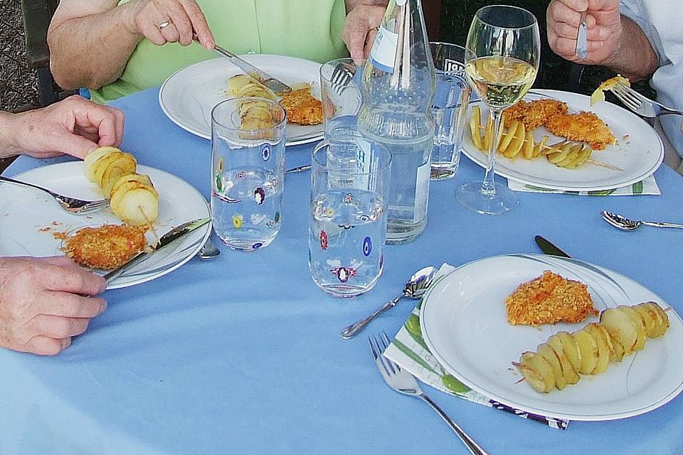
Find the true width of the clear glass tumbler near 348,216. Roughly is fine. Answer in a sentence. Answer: A gripper closing on the clear glass tumbler near 348,216 needs an opening of about 7 centimeters.
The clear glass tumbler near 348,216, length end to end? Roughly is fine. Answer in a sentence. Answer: The object referred to as the clear glass tumbler near 348,216 is roughly 14 centimeters long.
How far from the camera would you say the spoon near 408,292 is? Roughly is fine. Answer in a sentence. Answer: The camera sees the spoon near 408,292 at a depth of 120 centimeters.
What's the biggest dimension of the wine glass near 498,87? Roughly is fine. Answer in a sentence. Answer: At full length, the wine glass near 498,87 measures close to 21 centimeters.
